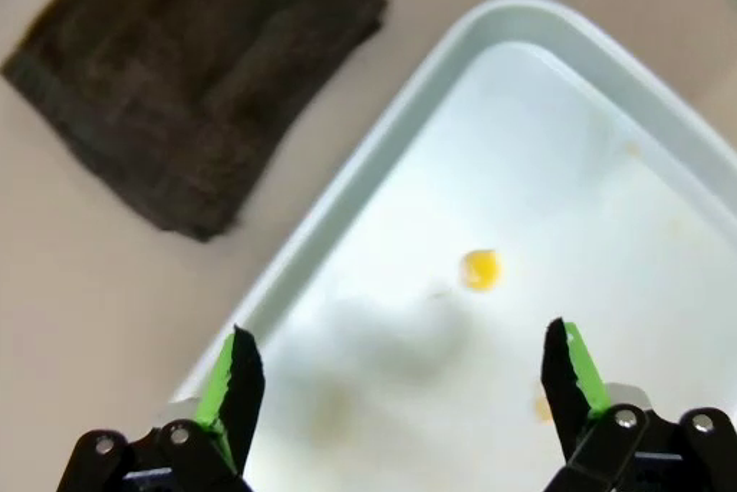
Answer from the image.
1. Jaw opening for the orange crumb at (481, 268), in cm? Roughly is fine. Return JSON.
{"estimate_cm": 2}
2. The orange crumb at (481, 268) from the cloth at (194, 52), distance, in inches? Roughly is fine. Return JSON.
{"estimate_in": 7}
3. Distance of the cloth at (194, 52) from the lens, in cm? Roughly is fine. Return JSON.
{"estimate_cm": 25}
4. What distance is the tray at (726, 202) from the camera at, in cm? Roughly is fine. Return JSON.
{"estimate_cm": 27}
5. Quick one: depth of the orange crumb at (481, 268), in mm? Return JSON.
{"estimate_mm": 254}
